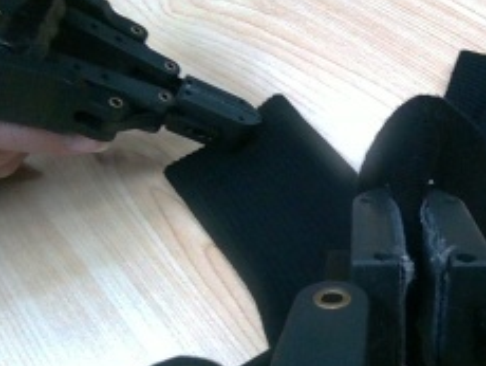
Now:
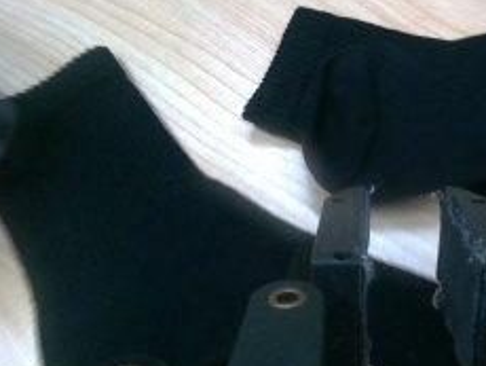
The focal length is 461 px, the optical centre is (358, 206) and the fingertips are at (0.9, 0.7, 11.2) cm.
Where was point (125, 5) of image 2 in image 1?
[307, 47]
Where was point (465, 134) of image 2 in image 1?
out of view
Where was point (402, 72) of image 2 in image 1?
out of view
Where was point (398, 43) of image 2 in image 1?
out of view
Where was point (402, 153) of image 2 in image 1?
out of view
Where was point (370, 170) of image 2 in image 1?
out of view
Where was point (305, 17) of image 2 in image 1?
[470, 59]
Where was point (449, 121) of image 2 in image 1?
out of view
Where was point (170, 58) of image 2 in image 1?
[348, 90]
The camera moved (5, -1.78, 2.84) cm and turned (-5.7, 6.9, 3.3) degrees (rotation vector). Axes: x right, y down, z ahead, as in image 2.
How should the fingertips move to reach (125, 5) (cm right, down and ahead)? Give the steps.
Match in image 1: (307, 47)
Lens distortion: small
With the camera's turn undone = (307, 47) rotated by (5.7, -6.9, -3.3) degrees = (235, -6)
Parallax in x = 235 − 125 = 110 px
Pixels from centre = 235 − 358 = -123 px
Depth = (focal length × move right − pixels from centre × move ahead) ÷ parallax = (461 × 5 − (-123) × 2.84) ÷ 110 = (2305 − (-349.32)) ÷ 110 = 2654.32 ÷ 110 = 24.1 cm
Right of the camera ≈ -12.3 cm
Down from the camera ≈ -10.6 cm
From the fingertips = (right, down, depth) − fingertips = (-12.3, -10.6, 24.1) − (0.9, 0.7, 11.2) = (-13.2, -11.3, 12.9) cm
If I closed now, would that point be between the fingertips? no
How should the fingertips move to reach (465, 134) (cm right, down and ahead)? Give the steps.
Match in image 1: out of view, so can't triangulate
Depth by eye ≈ 17.9 cm
Right of the camera = (x − centre x) × depth ÷ focal length = (465 − 358) × 17.9 ÷ 461 = 4.2 cm
Down from the camera = (y − centre y) × depth ÷ focal length = (134 − 206) × 17.9 ÷ 461 = -2.8 cm
From the fingertips = (right, down, depth) − fingertips = (4.2, -2.8, 17.9) − (0.9, 0.7, 11.2) = (3.3, -3.5, 6.7) cm
If I closed now, would that point be between the fingertips? no
